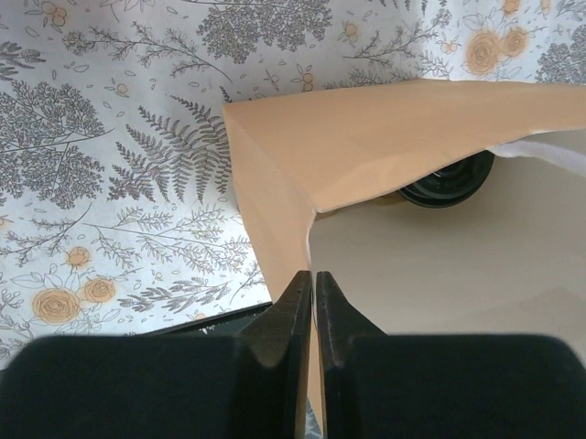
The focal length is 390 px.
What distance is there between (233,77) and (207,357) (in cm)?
36.0

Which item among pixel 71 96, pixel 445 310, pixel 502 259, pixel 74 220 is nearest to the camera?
pixel 445 310

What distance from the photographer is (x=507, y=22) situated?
40.5cm

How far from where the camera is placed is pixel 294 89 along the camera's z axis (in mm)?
378

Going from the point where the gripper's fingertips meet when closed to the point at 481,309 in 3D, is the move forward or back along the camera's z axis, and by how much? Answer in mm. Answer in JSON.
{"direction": "forward", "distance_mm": 98}

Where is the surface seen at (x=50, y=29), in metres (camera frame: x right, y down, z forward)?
(-0.188, -0.148, 0.321)

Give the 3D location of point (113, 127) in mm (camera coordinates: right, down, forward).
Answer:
(-155, -80, 355)

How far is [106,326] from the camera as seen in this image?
0.415 m

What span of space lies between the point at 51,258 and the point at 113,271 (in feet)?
0.174

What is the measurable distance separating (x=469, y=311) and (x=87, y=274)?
0.344 meters

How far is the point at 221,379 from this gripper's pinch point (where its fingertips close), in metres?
0.116

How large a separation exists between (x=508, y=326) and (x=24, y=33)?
1.344ft

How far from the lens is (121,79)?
34.3 cm

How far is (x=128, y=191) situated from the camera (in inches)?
14.77

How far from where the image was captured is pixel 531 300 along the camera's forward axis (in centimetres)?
24.7

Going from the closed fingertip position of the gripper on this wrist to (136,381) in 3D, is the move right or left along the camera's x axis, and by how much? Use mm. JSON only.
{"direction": "left", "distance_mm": 22}

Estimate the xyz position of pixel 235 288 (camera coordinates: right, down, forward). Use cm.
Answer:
(-6.1, 7.6, 43.5)

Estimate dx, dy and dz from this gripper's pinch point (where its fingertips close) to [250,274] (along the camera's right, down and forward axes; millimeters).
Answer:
(-54, 40, 285)

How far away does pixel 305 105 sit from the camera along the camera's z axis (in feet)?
1.015

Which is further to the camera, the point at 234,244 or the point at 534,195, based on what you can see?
the point at 234,244

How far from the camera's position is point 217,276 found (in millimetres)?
425

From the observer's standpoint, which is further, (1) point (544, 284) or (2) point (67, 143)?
(2) point (67, 143)

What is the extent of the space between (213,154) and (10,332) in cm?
26.0

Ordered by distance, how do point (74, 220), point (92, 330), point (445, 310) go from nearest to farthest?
point (445, 310), point (74, 220), point (92, 330)

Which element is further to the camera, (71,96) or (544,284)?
(71,96)

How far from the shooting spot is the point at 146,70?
34.5cm

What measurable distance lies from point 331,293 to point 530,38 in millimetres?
454
